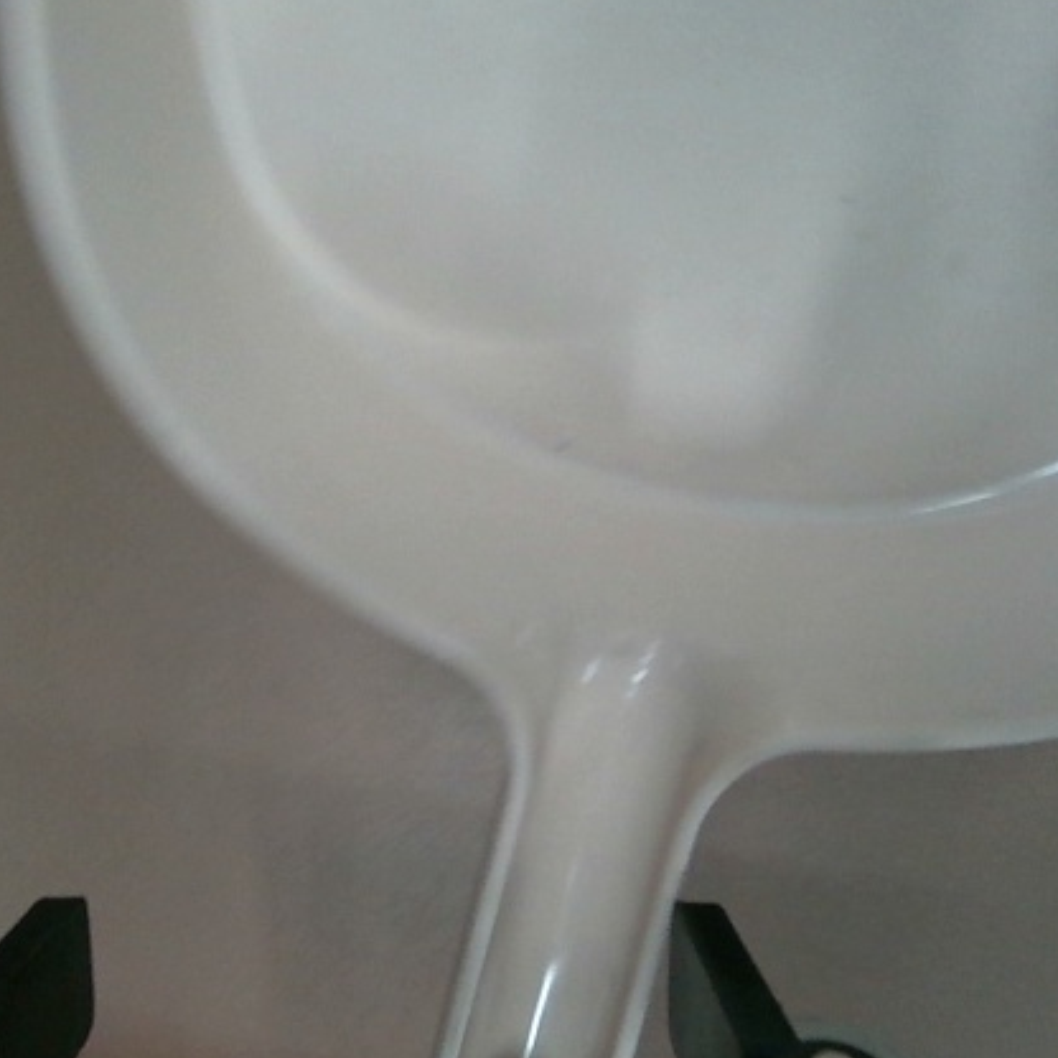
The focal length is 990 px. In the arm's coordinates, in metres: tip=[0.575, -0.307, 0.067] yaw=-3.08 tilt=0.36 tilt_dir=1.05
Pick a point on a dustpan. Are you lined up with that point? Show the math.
Dustpan: at (687, 298)
Spot straight below the gripper: (461, 738)
Offset right in the image ≈ 0.044 m
Offset up in the image ≈ 0.099 m
Image right, in the arm's axes = (cos(yaw), sin(yaw)) = (cos(-3.08), sin(-3.08)) = (-0.998, -0.062)
Image up, in the arm's axes = (-sin(yaw), cos(yaw)) = (0.062, -0.998)
Move = offset right * image right + offset up * image up = 0.044 * (-0.998, -0.062) + 0.099 * (0.062, -0.998) = (-0.038, -0.102) m
Target = tip + move = (0.575, -0.307) + (-0.038, -0.102) = (0.537, -0.409) m
Length of the move = sqrt((-0.038)^2 + (-0.102)^2) = 0.109 m
Lined up (within 0.02 m)? 0.109 >= 0.02, so no
